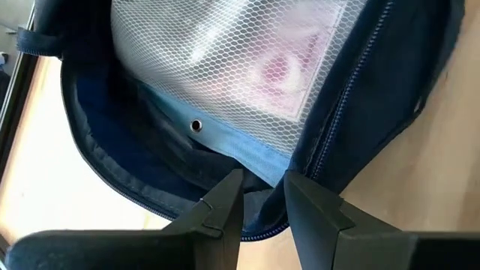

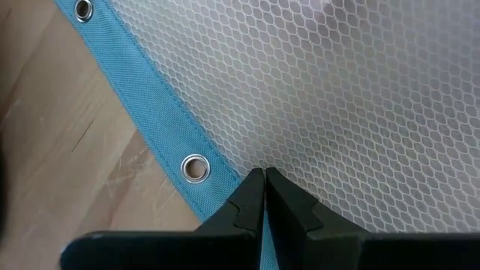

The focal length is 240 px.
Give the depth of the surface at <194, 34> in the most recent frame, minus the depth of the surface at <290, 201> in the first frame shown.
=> 21 mm.
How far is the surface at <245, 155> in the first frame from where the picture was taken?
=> 193 mm.
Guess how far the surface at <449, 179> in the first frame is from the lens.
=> 143 mm.
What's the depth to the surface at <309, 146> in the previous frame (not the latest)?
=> 119 mm.
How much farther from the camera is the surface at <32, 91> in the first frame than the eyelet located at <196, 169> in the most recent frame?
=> 310 mm.
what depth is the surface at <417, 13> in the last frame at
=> 92 mm.
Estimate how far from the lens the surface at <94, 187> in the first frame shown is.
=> 304 mm.
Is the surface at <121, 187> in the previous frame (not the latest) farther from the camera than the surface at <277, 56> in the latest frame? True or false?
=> True.
